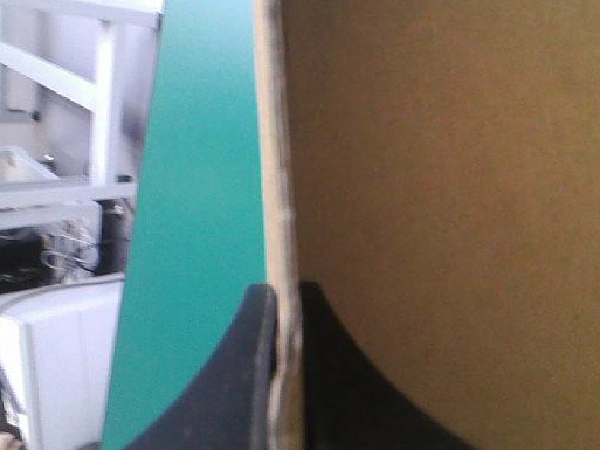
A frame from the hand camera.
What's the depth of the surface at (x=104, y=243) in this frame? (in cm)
211.9 cm.
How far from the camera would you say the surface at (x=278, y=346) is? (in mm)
97 mm.
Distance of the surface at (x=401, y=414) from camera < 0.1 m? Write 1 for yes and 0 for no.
1
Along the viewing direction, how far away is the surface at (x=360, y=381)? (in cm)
8.2 cm.
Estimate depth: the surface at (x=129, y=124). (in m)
1.975 m.
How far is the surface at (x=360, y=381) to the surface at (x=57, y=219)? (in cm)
205.1 cm.
